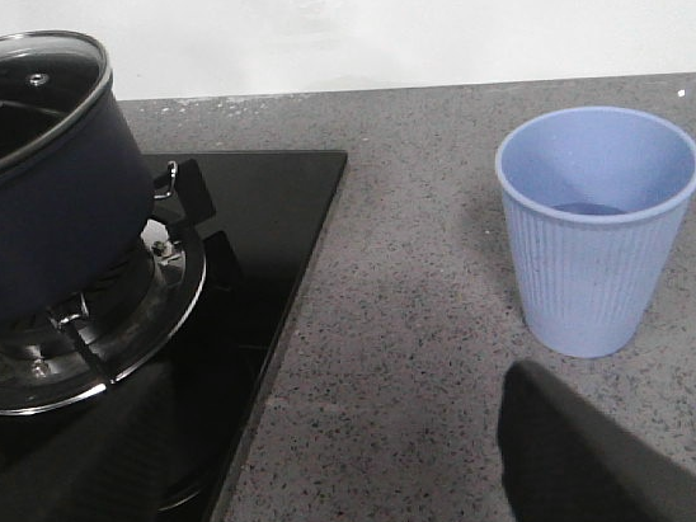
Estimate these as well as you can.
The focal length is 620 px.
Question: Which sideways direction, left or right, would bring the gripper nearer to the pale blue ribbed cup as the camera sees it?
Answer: right

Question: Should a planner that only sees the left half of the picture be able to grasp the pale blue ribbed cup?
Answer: no

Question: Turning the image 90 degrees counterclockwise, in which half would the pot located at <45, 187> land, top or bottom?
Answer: bottom

